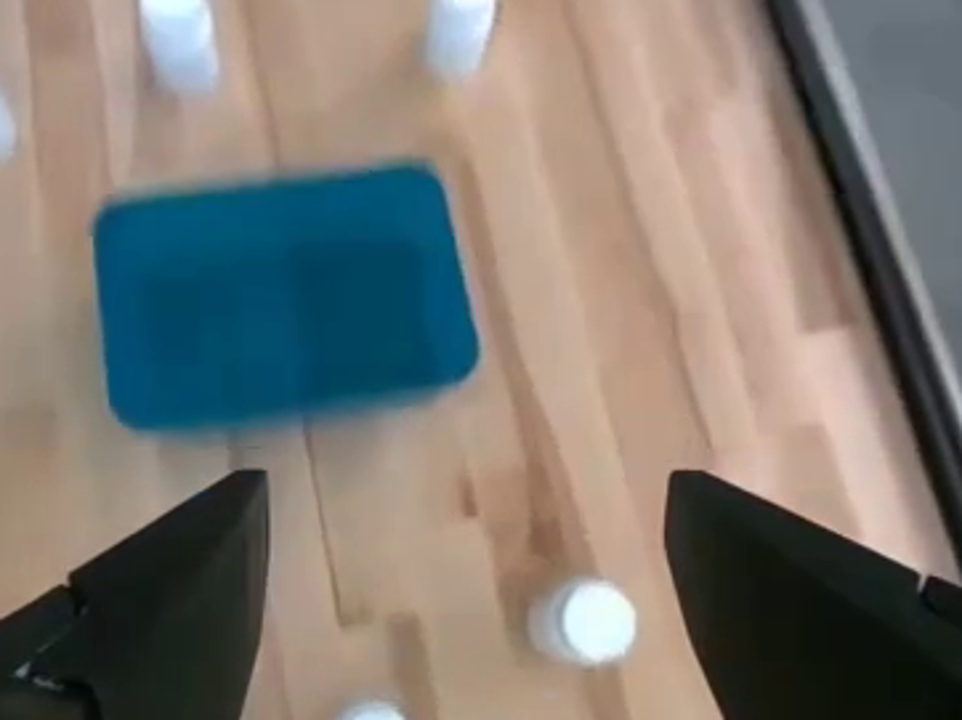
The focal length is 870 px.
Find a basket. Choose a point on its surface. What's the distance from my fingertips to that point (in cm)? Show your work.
Where the fingertips would meet: pixel (489, 519), depth: about 10.9 cm
Basket: pixel (285, 296), depth: about 49.9 cm
Ahead = object depth - fingertip depth = 49.9 - 10.9 = 39.0 cm
Right of the fingertips: about -7.9 cm
Down from the fingertips: about -6.2 cm
Straight-line distance = sqrt(ahead^2 + right^2 + down^2) = sqrt(39.0^2 + (-7.9)^2 + (-6.2)^2) = 40.3 cm
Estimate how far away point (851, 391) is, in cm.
52.2
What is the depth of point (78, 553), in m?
0.452
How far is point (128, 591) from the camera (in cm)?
7.2
